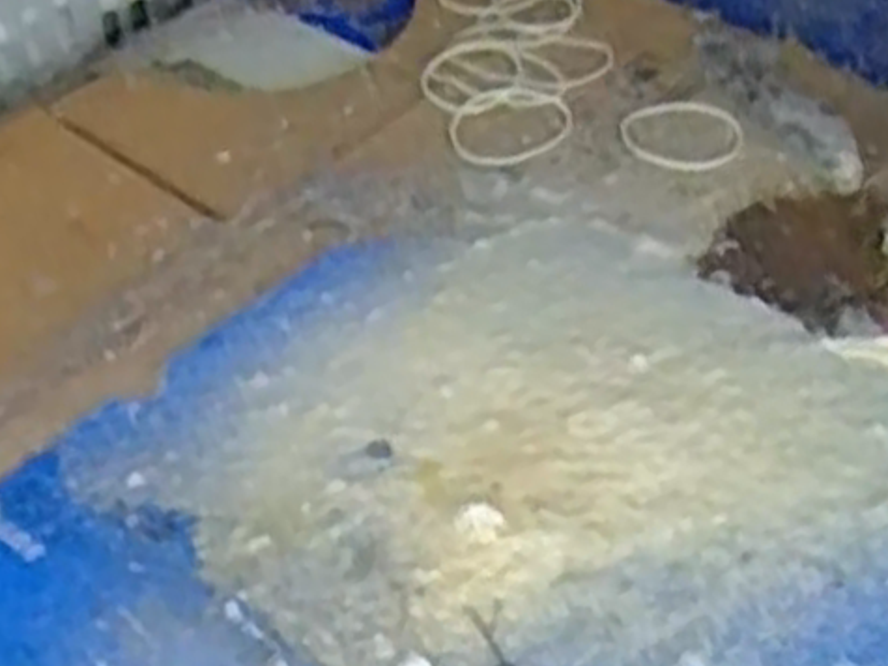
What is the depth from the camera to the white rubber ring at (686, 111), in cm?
60.2
